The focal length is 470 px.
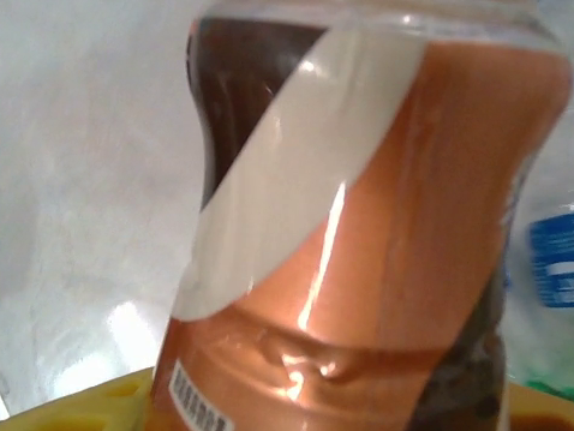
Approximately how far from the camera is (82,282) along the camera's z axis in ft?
1.008

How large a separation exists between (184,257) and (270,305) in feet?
0.838

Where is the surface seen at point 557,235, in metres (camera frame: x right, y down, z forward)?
(0.136, 0.010, 0.234)

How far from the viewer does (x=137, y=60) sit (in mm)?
329

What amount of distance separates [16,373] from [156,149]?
0.558ft

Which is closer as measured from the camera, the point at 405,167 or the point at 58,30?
the point at 405,167

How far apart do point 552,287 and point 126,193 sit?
0.259 metres

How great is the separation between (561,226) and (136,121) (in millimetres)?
265

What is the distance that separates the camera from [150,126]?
32.0 centimetres

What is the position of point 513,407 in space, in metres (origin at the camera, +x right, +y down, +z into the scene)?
(0.034, 0.029, 0.070)

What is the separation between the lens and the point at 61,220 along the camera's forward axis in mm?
316

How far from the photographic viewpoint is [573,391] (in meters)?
0.230

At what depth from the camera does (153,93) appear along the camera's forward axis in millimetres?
324

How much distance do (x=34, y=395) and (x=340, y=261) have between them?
12.35 inches

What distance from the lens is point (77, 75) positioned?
0.332 meters

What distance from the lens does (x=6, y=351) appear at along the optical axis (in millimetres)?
305

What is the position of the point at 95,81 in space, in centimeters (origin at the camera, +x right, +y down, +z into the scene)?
(-13.4, -9.4, 33.0)

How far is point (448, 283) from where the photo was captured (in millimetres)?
57

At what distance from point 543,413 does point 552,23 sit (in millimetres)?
282

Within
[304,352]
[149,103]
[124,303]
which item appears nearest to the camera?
[304,352]

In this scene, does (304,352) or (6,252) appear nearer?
(304,352)

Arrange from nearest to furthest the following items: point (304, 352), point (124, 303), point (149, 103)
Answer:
point (304, 352)
point (124, 303)
point (149, 103)

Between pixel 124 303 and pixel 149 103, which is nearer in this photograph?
pixel 124 303
